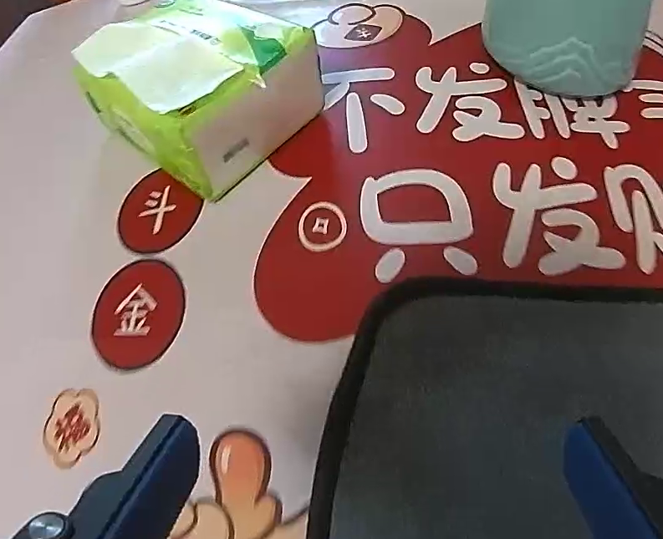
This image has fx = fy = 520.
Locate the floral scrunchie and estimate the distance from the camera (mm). Not visible
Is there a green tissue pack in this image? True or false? True
